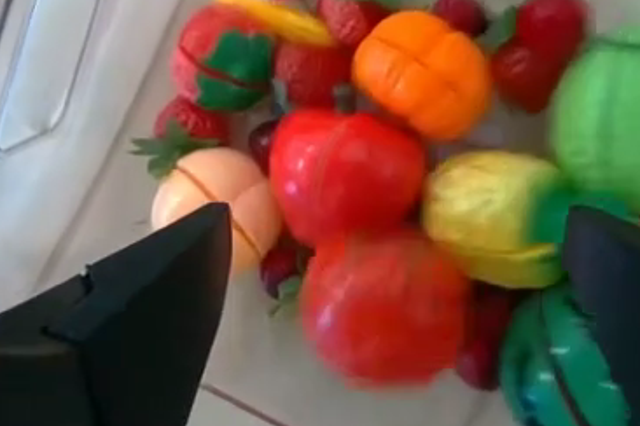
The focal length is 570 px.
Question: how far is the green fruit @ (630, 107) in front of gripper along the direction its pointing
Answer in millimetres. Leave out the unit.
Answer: 80

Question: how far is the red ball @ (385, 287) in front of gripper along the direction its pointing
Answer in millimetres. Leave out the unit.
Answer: 59

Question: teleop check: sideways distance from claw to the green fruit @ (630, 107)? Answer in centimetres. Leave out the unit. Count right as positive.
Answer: +8.2

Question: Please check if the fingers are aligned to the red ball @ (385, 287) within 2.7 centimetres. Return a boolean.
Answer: false

